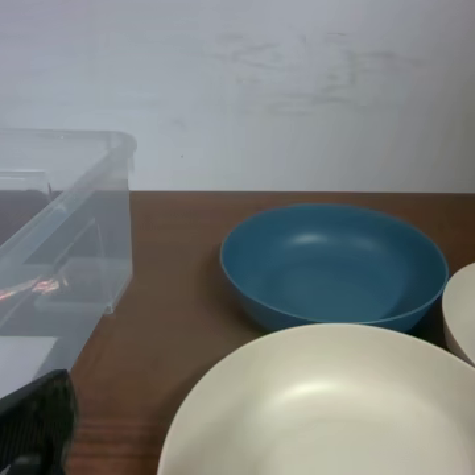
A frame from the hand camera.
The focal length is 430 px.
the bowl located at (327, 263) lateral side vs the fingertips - right
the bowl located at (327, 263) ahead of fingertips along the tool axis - 12.9 inches
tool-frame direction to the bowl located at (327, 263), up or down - down
